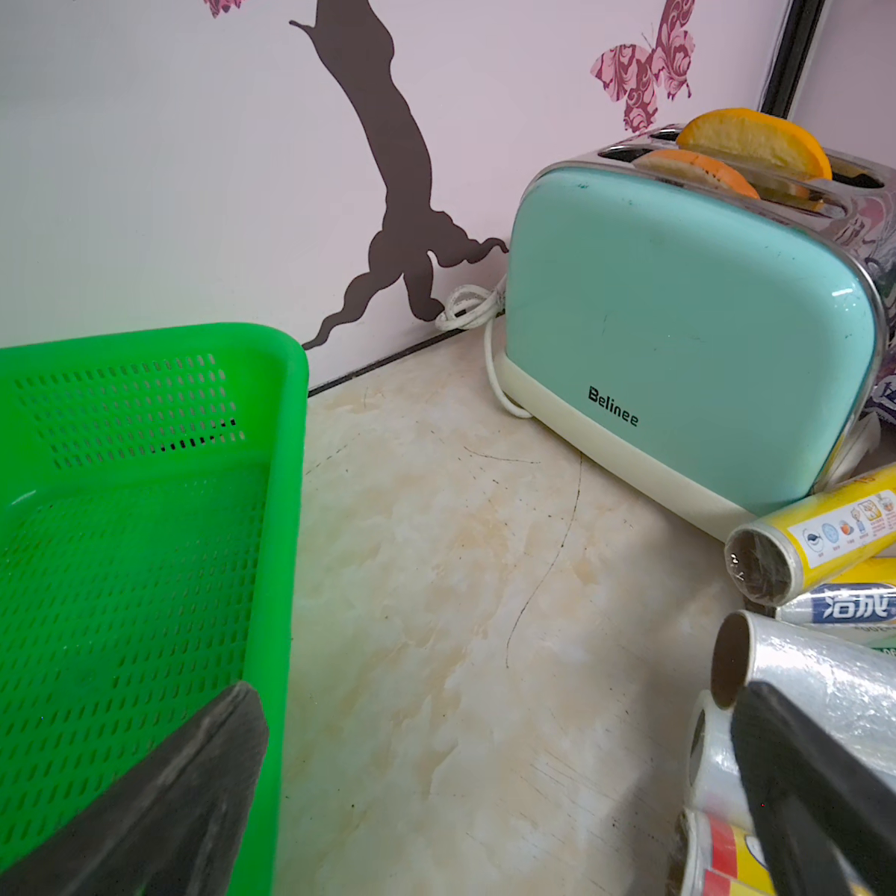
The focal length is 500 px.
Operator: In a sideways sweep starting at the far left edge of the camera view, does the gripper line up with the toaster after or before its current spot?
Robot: after
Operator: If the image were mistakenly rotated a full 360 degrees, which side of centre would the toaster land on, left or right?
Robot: right
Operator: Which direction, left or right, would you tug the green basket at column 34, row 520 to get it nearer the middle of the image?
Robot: right
